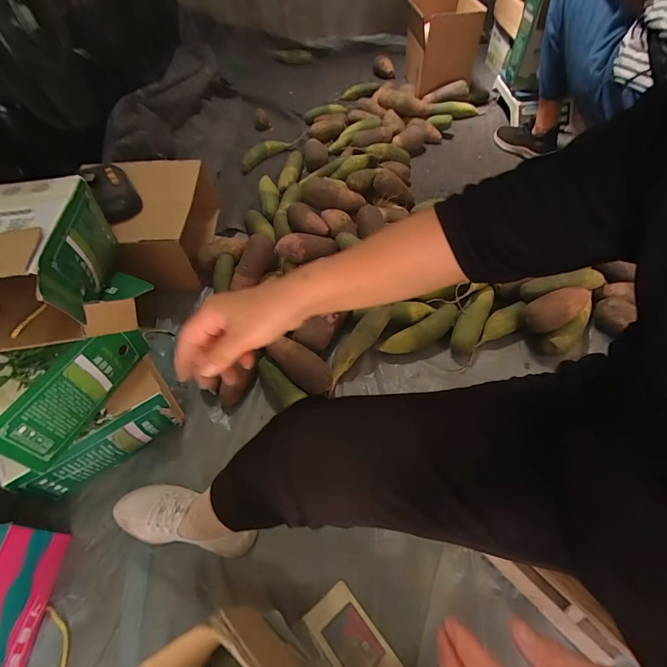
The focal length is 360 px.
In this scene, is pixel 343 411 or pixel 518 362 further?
pixel 518 362

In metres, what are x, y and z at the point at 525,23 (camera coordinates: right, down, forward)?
(0.655, -1.056, 1.228)

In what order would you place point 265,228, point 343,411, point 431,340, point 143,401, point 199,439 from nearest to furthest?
point 343,411 → point 143,401 → point 199,439 → point 431,340 → point 265,228

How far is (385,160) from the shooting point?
3.800 ft

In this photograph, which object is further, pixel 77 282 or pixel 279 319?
pixel 77 282

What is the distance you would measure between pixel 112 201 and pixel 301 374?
2.193 feet

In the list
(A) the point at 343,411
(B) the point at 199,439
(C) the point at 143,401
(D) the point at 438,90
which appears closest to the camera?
(A) the point at 343,411

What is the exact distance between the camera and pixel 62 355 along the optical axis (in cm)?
54.6

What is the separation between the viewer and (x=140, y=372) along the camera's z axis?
70.1 cm

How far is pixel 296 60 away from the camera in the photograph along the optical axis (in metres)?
2.00

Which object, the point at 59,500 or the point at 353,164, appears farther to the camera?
the point at 353,164

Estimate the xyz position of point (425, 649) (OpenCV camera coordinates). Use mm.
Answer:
(136, 467, 532)

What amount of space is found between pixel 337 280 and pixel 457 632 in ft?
0.88

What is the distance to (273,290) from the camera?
0.32 meters

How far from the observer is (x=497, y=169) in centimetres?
126.0

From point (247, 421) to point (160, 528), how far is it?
0.24 metres

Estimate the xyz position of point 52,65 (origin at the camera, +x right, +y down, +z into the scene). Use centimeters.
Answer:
(-52.4, -50.1, 67.1)

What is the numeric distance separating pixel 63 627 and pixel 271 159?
1.36 metres

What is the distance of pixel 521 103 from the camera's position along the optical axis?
4.341 ft

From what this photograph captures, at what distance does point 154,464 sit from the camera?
28.56 inches

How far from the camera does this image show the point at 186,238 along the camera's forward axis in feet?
3.50

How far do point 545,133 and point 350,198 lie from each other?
2.399 ft

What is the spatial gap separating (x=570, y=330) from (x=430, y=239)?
614mm
